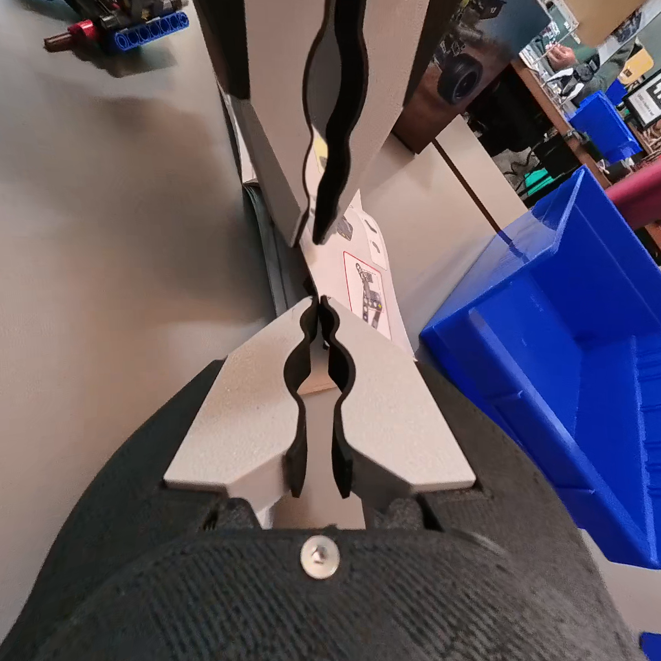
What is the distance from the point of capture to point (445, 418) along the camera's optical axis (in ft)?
0.257

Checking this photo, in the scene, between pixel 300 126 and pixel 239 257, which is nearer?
pixel 300 126

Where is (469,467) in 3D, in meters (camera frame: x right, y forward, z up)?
(0.028, 0.068, -0.028)

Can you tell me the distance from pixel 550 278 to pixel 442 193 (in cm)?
17.5

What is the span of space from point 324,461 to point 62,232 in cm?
15.7

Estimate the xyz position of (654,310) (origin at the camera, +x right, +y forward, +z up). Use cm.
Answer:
(36.0, 37.8, 2.2)

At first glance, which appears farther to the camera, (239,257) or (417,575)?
(239,257)

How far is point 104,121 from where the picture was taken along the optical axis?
165 millimetres

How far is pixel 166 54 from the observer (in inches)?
8.21

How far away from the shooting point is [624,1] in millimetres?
1083

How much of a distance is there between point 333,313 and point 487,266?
20.0cm

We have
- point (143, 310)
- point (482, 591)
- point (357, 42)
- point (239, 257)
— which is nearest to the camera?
point (482, 591)

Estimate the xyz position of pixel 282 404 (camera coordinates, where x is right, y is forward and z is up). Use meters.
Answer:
(-0.012, 0.080, -0.018)

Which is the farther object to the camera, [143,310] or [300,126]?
[143,310]

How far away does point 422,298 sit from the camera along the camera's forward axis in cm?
27.2

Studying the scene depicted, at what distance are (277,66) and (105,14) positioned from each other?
16.4cm

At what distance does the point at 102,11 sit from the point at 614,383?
512 mm

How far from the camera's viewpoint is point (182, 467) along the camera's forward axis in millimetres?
65

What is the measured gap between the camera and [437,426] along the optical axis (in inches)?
3.00

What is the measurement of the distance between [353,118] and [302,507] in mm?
164

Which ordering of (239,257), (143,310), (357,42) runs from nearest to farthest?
(357,42), (143,310), (239,257)

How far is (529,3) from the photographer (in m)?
0.259

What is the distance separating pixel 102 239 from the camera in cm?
14.3
